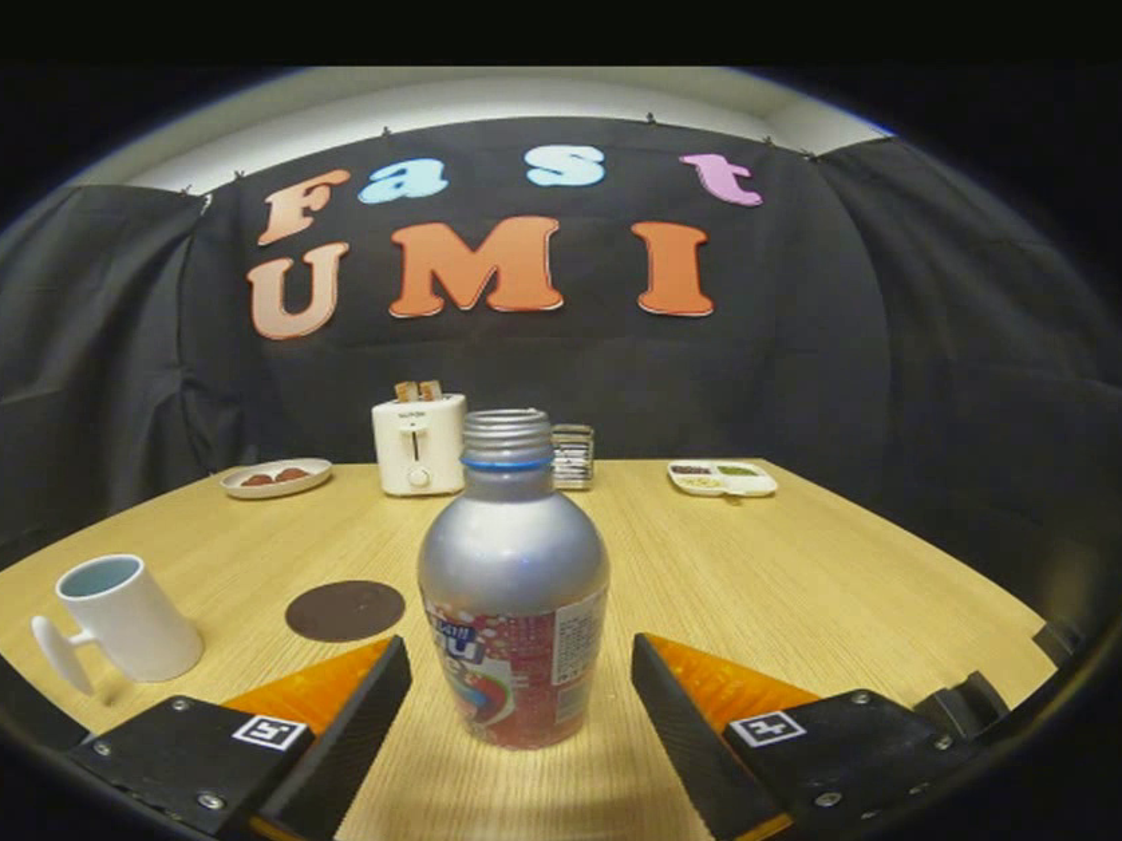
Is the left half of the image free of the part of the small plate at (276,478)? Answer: no
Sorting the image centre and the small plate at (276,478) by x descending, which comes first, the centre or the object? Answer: the centre
